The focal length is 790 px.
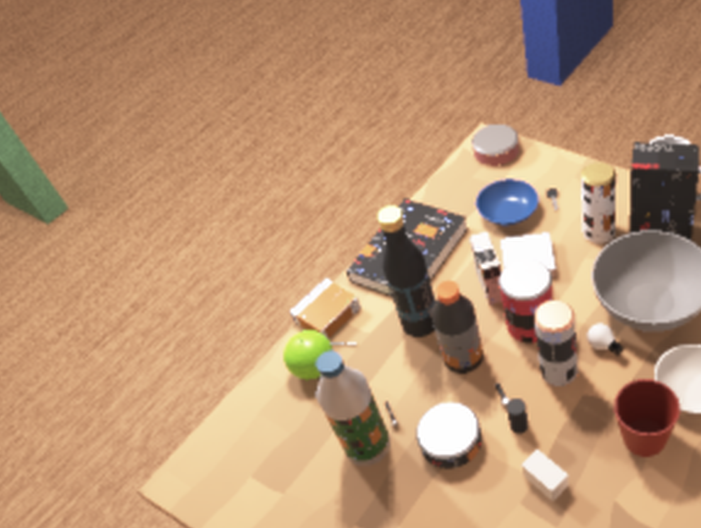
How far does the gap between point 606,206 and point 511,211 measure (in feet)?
0.638

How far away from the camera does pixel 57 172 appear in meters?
2.785

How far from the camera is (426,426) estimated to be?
41.37 inches

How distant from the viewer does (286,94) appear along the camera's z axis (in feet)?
9.226

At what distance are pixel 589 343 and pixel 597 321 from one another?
0.185 ft

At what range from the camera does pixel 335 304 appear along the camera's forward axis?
124.7 centimetres

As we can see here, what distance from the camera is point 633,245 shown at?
1.155 meters

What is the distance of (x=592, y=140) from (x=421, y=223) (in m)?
1.194

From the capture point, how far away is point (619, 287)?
1153 millimetres

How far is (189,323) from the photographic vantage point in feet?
7.192

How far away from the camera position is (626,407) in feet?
3.221

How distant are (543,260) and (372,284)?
0.275 metres

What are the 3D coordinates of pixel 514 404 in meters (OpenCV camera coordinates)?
(0.213, 0.185, 1.019)

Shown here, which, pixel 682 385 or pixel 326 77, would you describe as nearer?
pixel 682 385

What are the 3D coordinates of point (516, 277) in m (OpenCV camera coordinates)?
(0.230, 0.018, 1.086)

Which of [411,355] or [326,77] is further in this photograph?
[326,77]
